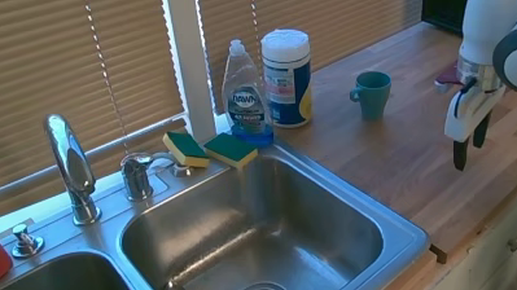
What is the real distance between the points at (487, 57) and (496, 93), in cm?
13.7
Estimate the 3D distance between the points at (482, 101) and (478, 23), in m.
0.154
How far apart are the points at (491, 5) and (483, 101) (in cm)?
18.6
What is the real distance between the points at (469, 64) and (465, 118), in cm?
9.1
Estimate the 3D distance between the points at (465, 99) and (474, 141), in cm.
20.2
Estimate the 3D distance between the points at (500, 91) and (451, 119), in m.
0.167
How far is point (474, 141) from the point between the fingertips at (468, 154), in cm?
4.1
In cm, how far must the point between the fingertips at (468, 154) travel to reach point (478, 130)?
5.3
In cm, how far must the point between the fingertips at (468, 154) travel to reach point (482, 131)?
5.3
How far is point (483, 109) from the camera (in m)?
0.921
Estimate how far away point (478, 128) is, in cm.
100.8
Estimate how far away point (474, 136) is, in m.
1.021
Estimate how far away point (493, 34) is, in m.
0.821
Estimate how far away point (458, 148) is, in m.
0.936
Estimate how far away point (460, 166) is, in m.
0.960
